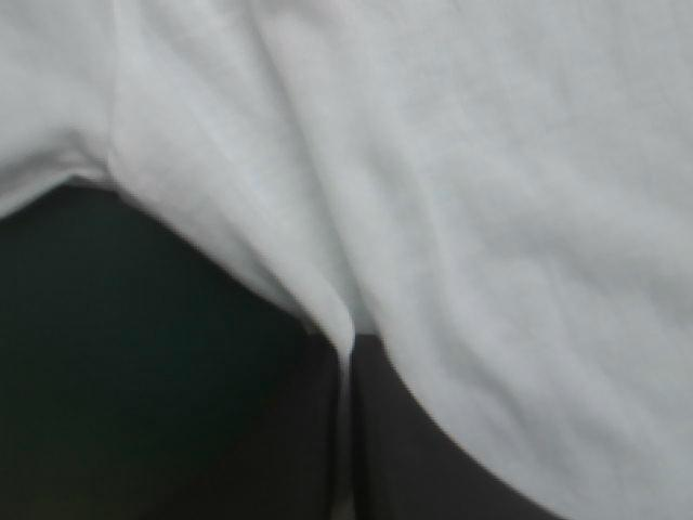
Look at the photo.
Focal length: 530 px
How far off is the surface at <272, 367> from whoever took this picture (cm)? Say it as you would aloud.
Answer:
Twelve centimetres
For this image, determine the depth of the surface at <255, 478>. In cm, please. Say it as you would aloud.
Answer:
Seven centimetres
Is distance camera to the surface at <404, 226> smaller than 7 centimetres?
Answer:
No
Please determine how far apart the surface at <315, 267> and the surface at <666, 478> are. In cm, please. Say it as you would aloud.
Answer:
Ten centimetres
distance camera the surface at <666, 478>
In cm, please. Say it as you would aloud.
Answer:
Fourteen centimetres
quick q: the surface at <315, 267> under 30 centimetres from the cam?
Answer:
Yes
